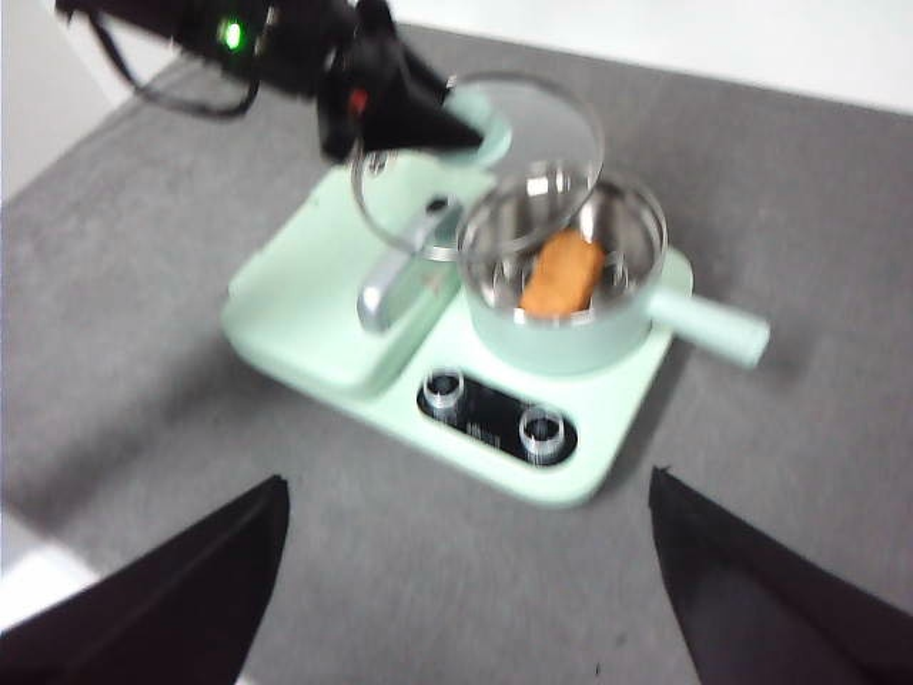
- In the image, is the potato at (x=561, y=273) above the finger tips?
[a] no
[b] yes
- [b]
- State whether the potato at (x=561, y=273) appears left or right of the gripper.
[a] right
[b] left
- [a]
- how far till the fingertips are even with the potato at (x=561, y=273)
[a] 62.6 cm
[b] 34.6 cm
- [b]
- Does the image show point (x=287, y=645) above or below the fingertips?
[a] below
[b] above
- [a]
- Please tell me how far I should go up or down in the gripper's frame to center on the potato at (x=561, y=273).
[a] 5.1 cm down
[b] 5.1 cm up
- [a]
